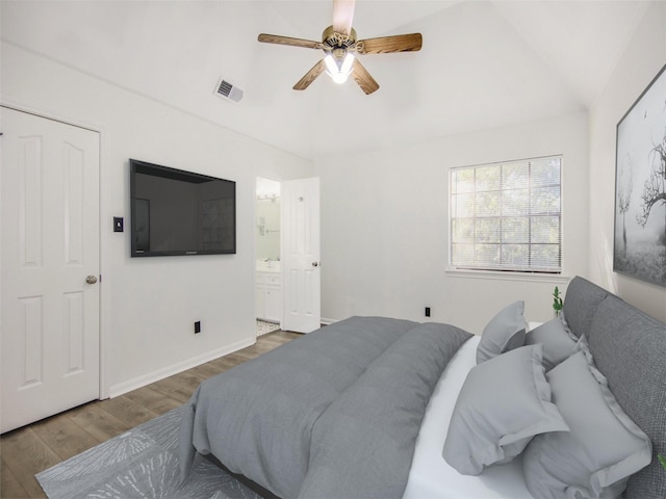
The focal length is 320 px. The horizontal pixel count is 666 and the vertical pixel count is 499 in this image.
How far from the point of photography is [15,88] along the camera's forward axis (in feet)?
6.88

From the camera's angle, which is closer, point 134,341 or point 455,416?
point 455,416

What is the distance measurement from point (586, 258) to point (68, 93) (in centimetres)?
478

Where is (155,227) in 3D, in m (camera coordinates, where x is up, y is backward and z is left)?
(0.20, -2.89, 1.61)

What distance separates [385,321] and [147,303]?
2.13 m

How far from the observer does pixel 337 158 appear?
15.6 feet

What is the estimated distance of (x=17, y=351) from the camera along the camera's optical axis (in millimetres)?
2131

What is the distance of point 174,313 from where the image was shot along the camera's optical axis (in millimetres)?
3090

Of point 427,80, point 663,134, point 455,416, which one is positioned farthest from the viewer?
point 427,80

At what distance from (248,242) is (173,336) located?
132cm

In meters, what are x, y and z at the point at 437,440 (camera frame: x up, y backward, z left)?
(-0.72, -1.19, -0.39)

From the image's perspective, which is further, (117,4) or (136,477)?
(117,4)

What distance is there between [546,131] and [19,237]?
15.6ft

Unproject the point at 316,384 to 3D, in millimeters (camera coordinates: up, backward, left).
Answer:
(-616, -1450, 74)

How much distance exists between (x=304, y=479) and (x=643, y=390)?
1.11m

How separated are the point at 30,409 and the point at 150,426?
863 mm

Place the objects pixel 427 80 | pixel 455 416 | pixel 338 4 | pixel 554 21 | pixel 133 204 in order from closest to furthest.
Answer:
pixel 455 416
pixel 338 4
pixel 554 21
pixel 133 204
pixel 427 80

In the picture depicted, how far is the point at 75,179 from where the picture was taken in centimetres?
241

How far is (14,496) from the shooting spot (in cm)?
158

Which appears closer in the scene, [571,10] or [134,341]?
[571,10]

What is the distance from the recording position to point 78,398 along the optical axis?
2.43 metres

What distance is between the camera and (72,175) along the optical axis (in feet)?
7.84

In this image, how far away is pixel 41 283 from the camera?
224 cm
